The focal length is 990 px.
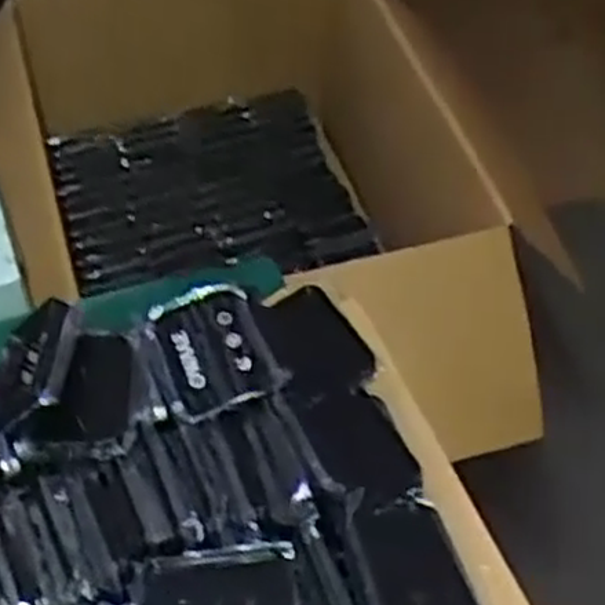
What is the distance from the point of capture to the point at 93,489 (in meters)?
0.595

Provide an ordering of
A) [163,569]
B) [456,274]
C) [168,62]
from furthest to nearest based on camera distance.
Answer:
[168,62]
[456,274]
[163,569]

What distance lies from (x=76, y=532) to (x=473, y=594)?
241 millimetres

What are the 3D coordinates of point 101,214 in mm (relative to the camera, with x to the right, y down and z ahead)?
(-246, -108, 1197)

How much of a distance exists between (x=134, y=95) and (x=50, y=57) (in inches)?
4.93

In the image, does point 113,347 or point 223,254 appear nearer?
point 113,347

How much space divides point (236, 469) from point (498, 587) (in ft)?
0.570

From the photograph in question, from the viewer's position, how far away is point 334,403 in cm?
64.9

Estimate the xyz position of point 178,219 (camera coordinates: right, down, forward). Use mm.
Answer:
(-153, -102, 1213)

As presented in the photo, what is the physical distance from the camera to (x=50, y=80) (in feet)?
4.303

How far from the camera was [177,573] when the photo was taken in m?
0.553

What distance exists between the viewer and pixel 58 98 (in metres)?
1.346

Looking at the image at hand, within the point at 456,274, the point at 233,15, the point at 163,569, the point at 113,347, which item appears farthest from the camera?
the point at 233,15

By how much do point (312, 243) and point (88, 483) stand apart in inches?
24.98

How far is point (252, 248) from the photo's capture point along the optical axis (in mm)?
1179

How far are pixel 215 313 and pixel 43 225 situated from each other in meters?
0.371

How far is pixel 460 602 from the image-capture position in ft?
1.928

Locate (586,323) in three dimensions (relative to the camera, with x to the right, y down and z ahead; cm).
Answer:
(43.1, 3.3, 155.6)

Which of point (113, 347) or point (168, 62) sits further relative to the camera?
point (168, 62)

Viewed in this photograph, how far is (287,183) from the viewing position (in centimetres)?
123.3

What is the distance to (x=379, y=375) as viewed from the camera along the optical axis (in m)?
0.682

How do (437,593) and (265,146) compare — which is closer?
(437,593)

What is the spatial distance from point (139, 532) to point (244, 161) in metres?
0.746
